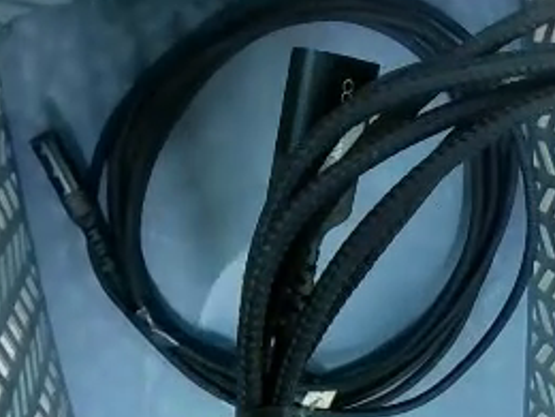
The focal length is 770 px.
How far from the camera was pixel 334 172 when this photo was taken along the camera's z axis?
12.0cm

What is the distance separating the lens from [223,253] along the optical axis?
0.296 m

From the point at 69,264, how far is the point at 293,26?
12.1 cm

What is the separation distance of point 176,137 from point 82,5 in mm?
59

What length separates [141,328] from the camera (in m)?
0.290

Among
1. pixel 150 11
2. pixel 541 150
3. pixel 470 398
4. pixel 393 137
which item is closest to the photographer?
pixel 393 137

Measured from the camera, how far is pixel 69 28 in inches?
10.26

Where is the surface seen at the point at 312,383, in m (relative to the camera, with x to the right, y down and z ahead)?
(0.015, 0.072, 0.314)

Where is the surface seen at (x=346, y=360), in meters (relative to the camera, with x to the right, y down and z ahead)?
(0.029, 0.064, 0.319)

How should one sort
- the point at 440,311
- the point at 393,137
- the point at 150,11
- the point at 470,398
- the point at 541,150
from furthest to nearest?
the point at 470,398, the point at 440,311, the point at 541,150, the point at 150,11, the point at 393,137

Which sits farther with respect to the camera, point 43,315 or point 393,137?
point 43,315

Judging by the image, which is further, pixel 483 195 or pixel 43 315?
pixel 483 195

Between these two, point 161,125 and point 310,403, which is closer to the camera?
point 161,125

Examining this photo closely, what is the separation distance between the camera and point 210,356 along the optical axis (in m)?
0.302

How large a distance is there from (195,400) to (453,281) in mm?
118

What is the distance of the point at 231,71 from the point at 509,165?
4.55 inches

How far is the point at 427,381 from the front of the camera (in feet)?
1.074

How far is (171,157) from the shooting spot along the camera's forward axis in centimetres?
28.2

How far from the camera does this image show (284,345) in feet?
0.429

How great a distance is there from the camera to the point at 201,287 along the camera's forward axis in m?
0.298

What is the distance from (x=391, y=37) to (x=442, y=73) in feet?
0.570

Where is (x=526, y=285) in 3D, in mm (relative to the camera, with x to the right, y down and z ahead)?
(106, 32, 315)

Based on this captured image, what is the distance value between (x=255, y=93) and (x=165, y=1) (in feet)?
0.154
